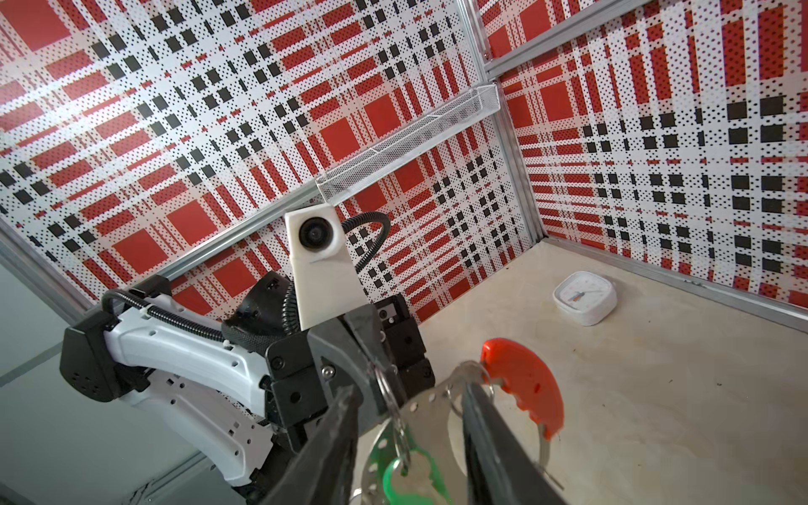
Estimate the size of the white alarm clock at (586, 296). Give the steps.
Actual size ≈ 9.9 cm
Endpoints: (566, 315), (606, 279)
Size in the image = √((606 - 566)² + (315 - 279)²) = 54 px
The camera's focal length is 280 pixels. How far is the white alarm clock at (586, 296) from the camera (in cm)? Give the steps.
Depth = focal length · actual size / size in the image = 280 · 9.9 / 54 = 51.3 cm
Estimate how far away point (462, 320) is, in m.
0.699
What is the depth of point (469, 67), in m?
0.714
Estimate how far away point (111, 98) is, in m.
0.527
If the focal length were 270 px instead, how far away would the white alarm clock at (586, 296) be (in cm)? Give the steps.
Depth = focal length · actual size / size in the image = 270 · 9.9 / 54 = 49.5 cm
